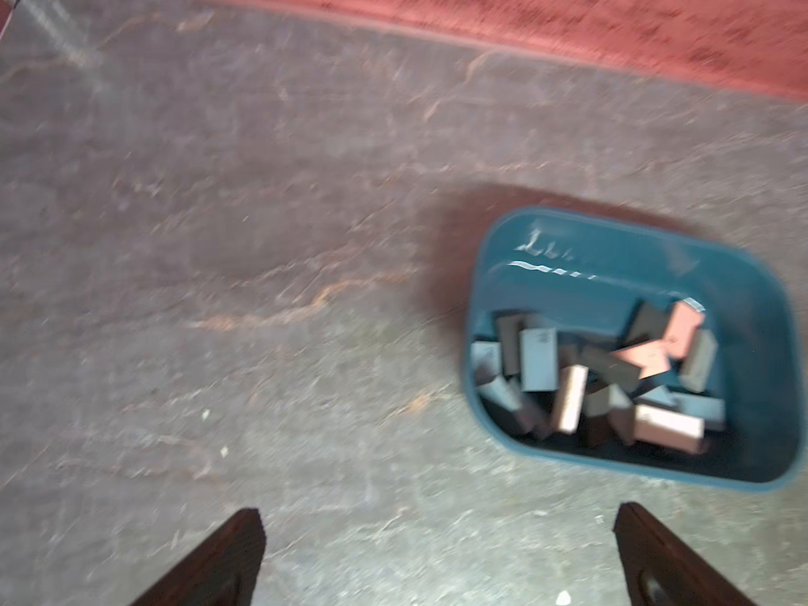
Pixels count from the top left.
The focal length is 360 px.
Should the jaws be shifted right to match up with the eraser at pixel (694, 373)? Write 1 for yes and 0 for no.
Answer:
1
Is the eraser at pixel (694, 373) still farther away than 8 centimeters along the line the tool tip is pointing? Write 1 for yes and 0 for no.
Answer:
1
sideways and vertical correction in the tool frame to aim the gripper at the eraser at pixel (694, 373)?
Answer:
21.2 centimeters to the right; 8.4 centimeters down
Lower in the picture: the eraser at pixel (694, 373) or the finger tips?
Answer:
the finger tips
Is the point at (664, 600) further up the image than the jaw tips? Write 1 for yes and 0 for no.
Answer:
0
